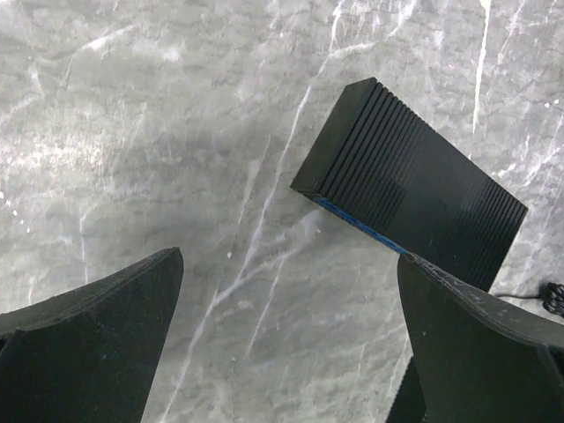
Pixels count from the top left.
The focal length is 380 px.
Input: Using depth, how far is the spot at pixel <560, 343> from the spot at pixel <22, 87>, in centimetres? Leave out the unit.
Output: 20.1
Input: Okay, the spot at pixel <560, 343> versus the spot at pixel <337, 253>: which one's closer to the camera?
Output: spot at pixel <560, 343>
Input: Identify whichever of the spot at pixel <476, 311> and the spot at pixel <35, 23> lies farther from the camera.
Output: spot at pixel <35, 23>
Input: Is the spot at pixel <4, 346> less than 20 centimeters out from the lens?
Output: Yep.
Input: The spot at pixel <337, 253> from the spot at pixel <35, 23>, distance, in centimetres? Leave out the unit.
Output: 18.0
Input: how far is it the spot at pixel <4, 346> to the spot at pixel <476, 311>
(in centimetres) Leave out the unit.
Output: 9.2
